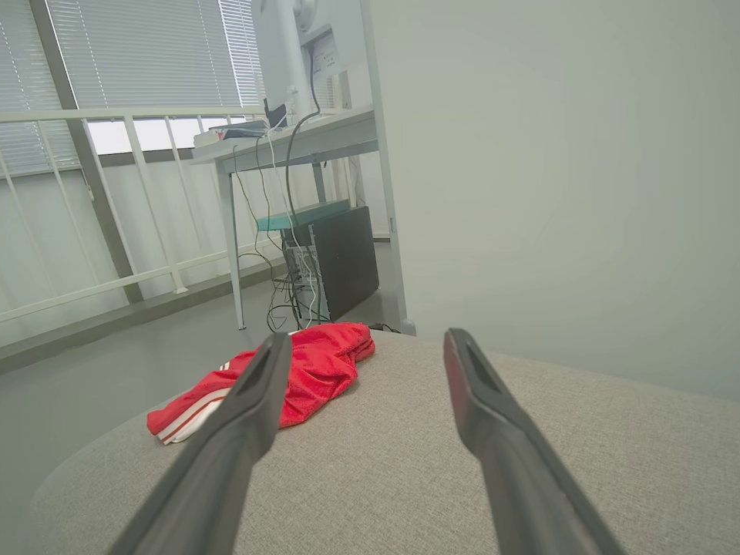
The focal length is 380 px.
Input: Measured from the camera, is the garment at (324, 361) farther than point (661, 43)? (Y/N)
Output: N
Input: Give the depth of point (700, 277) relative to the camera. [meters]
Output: The camera is 0.555 m from point (700, 277).
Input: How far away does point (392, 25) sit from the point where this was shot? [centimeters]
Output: I'd say 78.0 cm.
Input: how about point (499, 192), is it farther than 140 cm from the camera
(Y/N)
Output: N
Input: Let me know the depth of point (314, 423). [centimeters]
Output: It's 37.7 cm away.
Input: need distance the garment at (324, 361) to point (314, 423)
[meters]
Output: I get 0.076 m.
